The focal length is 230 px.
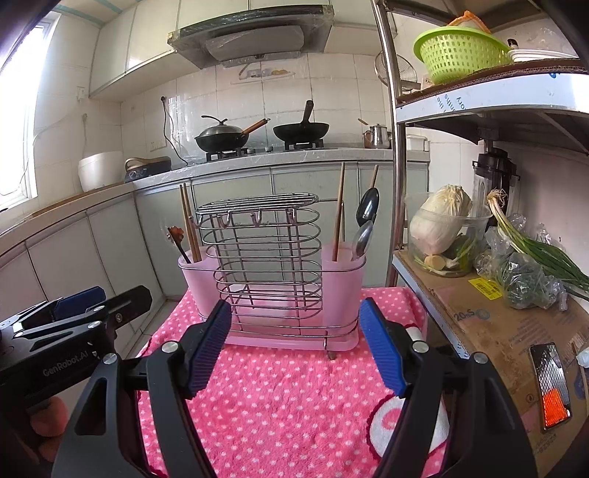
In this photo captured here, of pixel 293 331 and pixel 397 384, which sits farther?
pixel 293 331

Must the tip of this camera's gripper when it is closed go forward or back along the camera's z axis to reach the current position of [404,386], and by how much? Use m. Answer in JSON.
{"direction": "back", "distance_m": 0.066}

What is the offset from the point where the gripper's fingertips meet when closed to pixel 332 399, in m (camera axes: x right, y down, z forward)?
(0.049, 0.175, 0.120)

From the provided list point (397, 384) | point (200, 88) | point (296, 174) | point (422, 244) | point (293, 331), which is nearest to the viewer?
point (397, 384)

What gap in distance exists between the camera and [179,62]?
990mm

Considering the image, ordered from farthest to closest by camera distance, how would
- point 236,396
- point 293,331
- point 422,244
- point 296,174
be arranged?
1. point 296,174
2. point 422,244
3. point 293,331
4. point 236,396

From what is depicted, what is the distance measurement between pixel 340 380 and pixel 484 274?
0.392m

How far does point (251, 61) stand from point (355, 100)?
781mm

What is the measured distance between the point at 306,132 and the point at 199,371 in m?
1.189

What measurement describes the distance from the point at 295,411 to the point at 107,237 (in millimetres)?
1062

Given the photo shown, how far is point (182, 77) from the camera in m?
1.220

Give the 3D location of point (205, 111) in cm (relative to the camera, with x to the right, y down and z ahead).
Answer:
(-64.3, -92.8, 134.3)

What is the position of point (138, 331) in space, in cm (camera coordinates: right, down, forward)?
(-84.2, 48.4, 93.9)

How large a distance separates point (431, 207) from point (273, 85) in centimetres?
137.7

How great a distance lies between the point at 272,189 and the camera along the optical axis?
1.011 m

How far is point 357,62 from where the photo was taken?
1.202 m

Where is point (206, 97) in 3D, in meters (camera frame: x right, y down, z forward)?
(-0.638, -1.035, 1.302)

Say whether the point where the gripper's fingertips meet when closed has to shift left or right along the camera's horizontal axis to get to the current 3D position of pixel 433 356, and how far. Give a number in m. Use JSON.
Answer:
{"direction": "right", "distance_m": 0.054}

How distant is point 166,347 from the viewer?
75 mm

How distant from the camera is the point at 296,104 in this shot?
1.342m

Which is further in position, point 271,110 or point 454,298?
point 271,110

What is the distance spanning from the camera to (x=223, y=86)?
1.276 m

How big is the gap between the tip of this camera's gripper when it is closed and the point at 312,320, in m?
0.251

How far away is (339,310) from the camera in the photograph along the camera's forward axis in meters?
0.296

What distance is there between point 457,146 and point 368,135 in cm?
63.1

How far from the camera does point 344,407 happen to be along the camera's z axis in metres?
0.234

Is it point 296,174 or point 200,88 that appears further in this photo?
point 200,88
